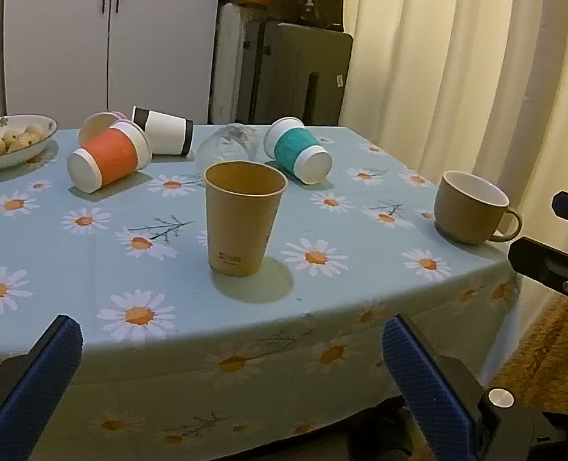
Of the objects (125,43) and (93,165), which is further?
(125,43)

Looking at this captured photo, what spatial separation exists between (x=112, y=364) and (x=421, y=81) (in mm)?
1262

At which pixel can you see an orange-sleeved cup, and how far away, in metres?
(109, 161), 0.401 metres

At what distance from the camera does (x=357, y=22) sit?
4.335 feet

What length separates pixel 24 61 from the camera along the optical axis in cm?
125.2

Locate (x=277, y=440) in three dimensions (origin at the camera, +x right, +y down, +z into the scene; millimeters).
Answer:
(0, 268, 429)

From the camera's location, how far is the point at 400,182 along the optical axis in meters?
0.600

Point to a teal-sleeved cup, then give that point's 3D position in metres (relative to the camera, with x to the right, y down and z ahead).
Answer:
[298, 149], at (0.020, -0.111, 0.509)

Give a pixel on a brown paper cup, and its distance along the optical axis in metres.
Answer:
(245,221), 0.297 metres

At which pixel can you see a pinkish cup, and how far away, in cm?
(100, 124), 45.3 cm

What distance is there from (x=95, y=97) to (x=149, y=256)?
60.04 inches

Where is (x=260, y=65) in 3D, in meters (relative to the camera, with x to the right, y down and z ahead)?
(-0.081, -0.645, 1.377)

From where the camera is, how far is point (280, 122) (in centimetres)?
54.2

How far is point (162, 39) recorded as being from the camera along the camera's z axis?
4.909ft

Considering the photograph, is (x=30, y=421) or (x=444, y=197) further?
(x=444, y=197)

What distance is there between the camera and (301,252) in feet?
1.259

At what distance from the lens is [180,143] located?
0.518 metres

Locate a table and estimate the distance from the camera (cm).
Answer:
(49, 258), 29.8 cm

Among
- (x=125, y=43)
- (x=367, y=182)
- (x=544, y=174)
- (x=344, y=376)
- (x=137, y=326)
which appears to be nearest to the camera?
(x=137, y=326)

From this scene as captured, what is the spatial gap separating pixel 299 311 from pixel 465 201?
25.7 cm

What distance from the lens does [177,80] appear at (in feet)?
5.371

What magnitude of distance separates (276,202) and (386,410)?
1.694ft
